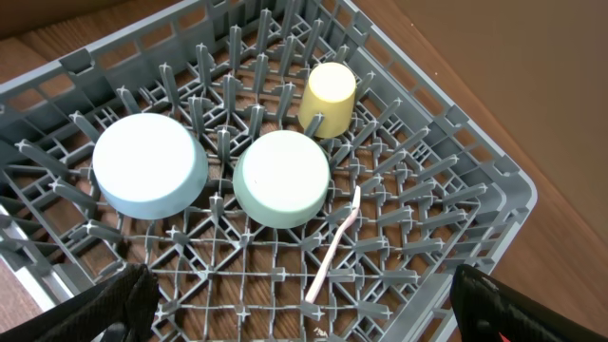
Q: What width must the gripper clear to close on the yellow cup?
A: I'd say 6.6cm.
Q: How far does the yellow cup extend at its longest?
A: Around 10.3cm, longest side.
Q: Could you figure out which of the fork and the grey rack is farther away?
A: Looks like the grey rack.
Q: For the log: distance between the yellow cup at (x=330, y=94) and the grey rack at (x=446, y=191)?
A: The distance is about 24.9cm.
